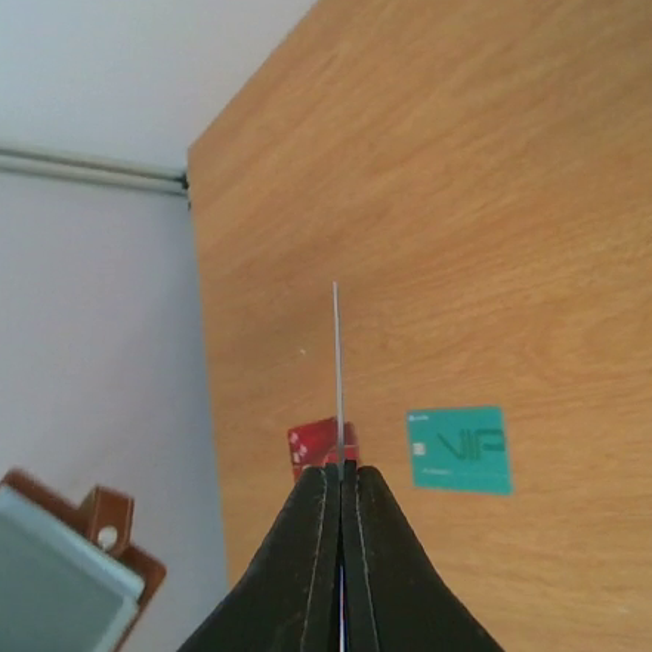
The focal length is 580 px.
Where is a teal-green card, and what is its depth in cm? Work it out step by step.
Pixel: (457, 444)
Edge pixels: (457, 409), (461, 490)
Apparent size = sqrt((461 - 457)^2 + (490 - 409)^2) = 81 px
Actual size: about 5.3 cm
Depth = focal length * actual size / apparent size = 580 * 5.3 / 81 = 38.0 cm
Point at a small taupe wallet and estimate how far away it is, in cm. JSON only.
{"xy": [48, 574], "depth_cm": 27.6}
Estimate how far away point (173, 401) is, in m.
0.720
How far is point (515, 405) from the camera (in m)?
0.352
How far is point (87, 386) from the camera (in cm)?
66.7
